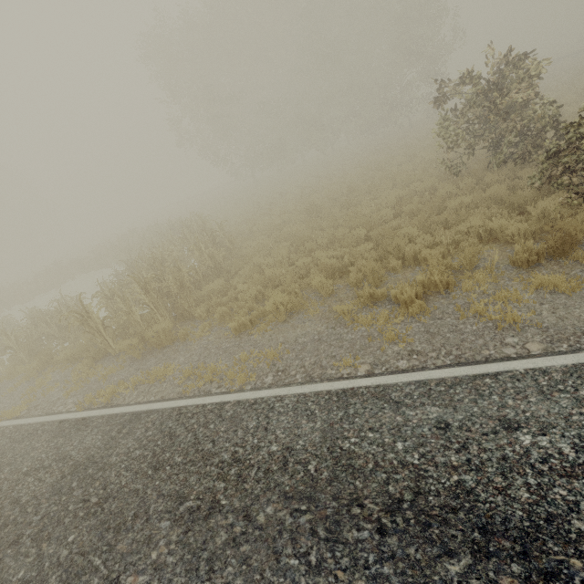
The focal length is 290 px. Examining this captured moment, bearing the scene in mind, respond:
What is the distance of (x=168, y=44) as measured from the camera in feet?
91.4

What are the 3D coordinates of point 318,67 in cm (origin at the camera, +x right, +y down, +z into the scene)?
(248, -2075, 2694)

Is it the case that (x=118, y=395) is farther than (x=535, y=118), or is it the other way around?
(x=535, y=118)

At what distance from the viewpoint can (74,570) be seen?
11.0 ft

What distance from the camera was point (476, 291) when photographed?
5453mm

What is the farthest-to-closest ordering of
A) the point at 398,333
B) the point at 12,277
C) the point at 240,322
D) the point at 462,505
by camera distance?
the point at 12,277
the point at 240,322
the point at 398,333
the point at 462,505

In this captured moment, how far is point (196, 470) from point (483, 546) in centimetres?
330

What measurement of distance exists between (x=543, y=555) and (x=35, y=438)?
827 centimetres

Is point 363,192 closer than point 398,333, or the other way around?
point 398,333

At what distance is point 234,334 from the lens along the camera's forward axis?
720 cm

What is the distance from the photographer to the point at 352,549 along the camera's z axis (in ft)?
8.69

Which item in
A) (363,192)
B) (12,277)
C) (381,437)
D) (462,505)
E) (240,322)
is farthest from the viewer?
(12,277)

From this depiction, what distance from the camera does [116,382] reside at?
7.25 meters

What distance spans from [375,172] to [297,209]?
17.4 ft

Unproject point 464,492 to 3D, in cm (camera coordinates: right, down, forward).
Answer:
(161, 188, 274)

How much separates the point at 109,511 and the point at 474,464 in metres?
4.53

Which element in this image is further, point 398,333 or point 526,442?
point 398,333

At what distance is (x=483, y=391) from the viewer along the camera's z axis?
3.58 m

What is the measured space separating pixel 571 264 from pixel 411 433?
179 inches

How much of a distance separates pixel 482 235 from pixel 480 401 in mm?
5099

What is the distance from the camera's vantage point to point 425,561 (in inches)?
95.1
